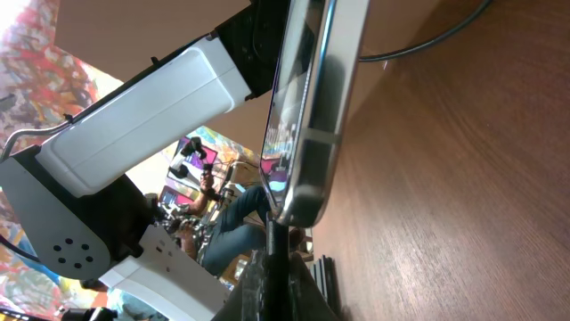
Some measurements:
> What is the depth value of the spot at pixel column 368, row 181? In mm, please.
576
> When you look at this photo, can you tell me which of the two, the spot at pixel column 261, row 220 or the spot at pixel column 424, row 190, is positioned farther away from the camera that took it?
spot at pixel column 261, row 220
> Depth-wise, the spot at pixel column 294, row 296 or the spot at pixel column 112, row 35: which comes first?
spot at pixel column 294, row 296
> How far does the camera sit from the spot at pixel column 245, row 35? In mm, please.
210
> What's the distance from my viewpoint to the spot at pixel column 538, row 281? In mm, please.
258
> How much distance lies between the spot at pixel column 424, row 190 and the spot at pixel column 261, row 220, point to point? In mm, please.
1554
